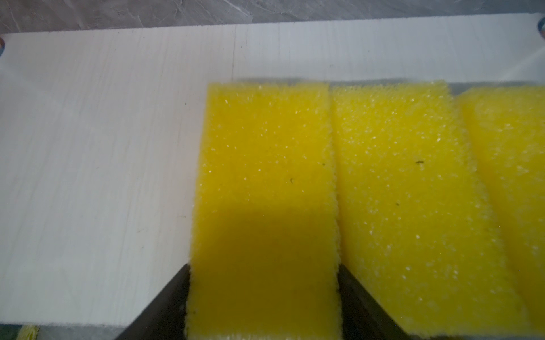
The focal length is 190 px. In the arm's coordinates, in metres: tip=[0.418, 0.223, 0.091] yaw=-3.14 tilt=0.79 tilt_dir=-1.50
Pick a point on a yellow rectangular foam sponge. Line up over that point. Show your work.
Yellow rectangular foam sponge: pixel (265, 259)
Where the gripper would land: (264, 273)
Error right in the picture: about 0.002 m
Error up in the picture: about 0.007 m
Picture right, in the arm's axes = (cos(yaw), sin(yaw)) = (cos(-3.14), sin(-3.14)) = (-1.000, -0.002)
Picture up, in the arm's axes = (-sin(yaw), cos(yaw)) = (0.002, -1.000)
Move = error right * picture right + error up * picture up = 0.002 * (-1.000, -0.002) + 0.007 * (0.002, -1.000) = (-0.002, -0.007) m
Goal = tip + move = (0.418, 0.223) + (-0.002, -0.007) = (0.416, 0.216) m
Distance to move = sqrt((-0.002)^2 + (-0.007)^2) = 0.007 m
Already lined up (within 0.02 m)? 0.007 < 0.02, so yes
